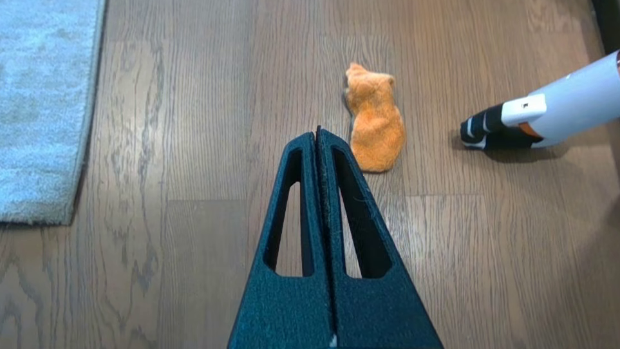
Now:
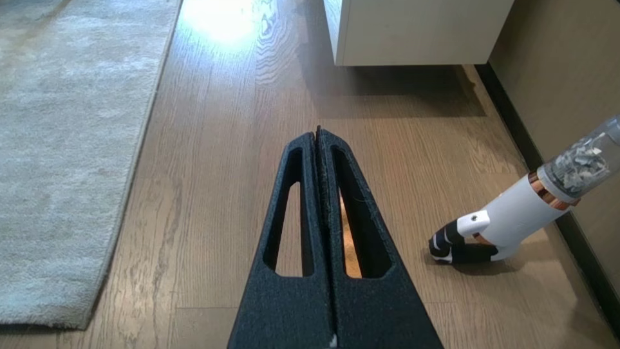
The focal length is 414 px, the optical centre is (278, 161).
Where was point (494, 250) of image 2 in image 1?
[539, 139]
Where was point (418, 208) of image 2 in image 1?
[451, 78]
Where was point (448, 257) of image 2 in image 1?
[481, 143]
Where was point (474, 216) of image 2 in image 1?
[525, 102]
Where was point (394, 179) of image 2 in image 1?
[425, 39]
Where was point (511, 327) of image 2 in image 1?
[540, 223]
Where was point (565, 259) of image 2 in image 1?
[617, 143]
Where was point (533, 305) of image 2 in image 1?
[569, 198]
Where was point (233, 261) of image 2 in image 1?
[229, 146]
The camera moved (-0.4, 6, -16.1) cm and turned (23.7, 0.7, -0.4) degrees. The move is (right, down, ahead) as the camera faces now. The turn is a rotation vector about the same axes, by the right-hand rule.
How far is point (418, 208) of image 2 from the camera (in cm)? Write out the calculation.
Same point in image 1: (451, 78)
Lens distortion: small
With the camera's turn undone = (451, 78) rotated by (-23.7, -0.7, 0.4) degrees = (446, 253)
Disparity in y = 253 − 208 = 45 px
Pixels from centre = 253 − 161 = 92 px
Depth = (focal length × move down − pixels from centre × move ahead) / disparity = (414 × 6 − 92 × (-16.1)) / 45 = (2484 − (-1481.2)) / 45 = 3965.2 / 45 = 88.1 cm
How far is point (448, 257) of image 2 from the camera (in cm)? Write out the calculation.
Same point in image 1: (481, 143)
Lens distortion: small
With the camera's turn undone = (481, 143) rotated by (-23.7, -0.7, 0.4) degrees = (489, 323)
Disparity in y = 323 − 257 = 66 px
Pixels from centre = 323 − 161 = 162 px
Depth = (focal length × move down − pixels from centre × move ahead) / disparity = (414 × 6 − 162 × (-16.1)) / 66 = (2484 − (-2608.2)) / 66 = 5092.2 / 66 = 77.2 cm
